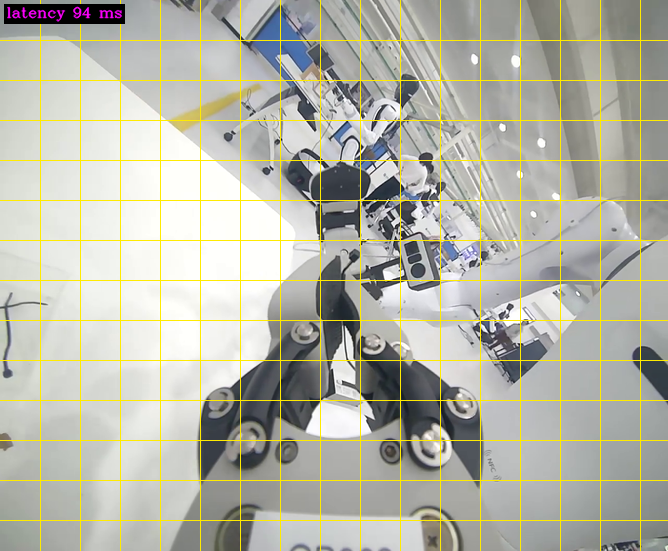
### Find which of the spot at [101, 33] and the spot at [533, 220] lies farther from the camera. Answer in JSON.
{"answer": "spot at [533, 220]"}

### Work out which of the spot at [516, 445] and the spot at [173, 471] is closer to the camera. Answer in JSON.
{"answer": "spot at [173, 471]"}

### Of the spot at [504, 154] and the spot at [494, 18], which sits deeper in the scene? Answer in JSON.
{"answer": "spot at [504, 154]"}

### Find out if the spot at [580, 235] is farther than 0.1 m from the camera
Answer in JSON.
{"answer": true}

